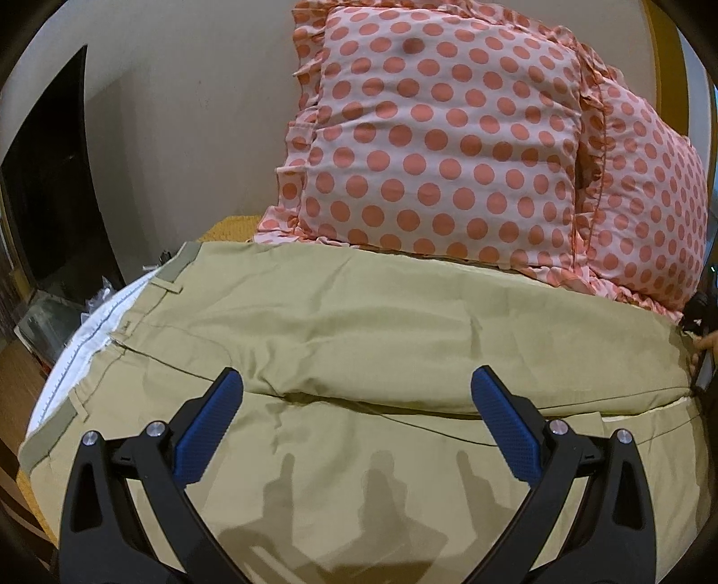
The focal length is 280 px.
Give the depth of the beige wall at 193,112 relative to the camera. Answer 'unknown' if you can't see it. 36 centimeters
